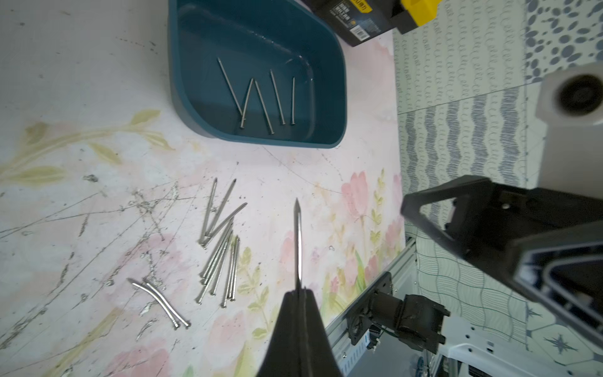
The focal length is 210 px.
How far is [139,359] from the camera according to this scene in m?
0.211

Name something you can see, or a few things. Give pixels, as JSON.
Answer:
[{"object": "single nail", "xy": [297, 242]}]

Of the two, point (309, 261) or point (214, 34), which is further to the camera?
point (309, 261)

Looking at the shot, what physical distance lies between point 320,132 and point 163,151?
0.762 feet

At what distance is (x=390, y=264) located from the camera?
0.600 meters

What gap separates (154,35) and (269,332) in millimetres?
381

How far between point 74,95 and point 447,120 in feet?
2.487

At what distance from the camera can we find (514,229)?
6.35 inches

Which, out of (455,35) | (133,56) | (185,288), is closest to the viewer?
(133,56)

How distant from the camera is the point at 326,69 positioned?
0.349m

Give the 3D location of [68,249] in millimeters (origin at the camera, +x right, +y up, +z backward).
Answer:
(-193, -52, -178)

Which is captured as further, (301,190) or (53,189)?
(301,190)

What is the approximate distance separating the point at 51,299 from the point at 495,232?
1.200 feet

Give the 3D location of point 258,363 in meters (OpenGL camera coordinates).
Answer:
(-0.056, -0.242, -0.305)

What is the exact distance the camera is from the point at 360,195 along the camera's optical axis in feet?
1.603

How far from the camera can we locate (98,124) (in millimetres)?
190

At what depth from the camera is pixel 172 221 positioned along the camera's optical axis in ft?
0.756

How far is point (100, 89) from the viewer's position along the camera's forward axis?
0.624 ft
